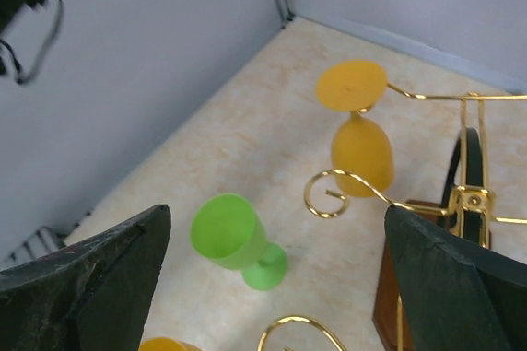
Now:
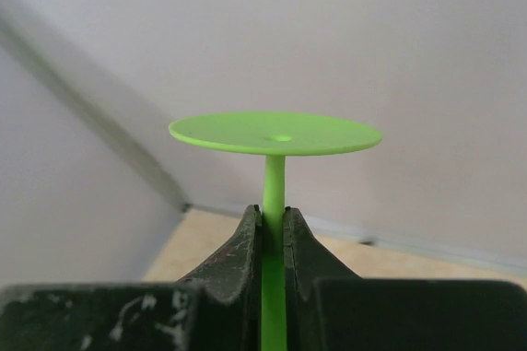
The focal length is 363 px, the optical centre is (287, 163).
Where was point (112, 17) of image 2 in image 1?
out of view
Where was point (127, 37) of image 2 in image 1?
out of view
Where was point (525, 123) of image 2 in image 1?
out of view
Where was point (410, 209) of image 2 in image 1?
out of view
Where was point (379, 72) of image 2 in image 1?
out of view
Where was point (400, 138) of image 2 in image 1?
out of view
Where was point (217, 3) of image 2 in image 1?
out of view
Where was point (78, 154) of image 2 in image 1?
out of view
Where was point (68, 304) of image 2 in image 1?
on the gripper
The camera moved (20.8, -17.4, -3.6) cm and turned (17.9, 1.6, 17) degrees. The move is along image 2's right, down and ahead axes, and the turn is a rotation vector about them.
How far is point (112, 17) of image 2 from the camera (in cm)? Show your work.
Same point in image 1: out of view, so can't triangulate
Estimated depth ≈ 52.5 cm
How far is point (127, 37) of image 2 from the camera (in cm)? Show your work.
Same point in image 1: out of view, so can't triangulate
Estimated depth ≈ 54.7 cm
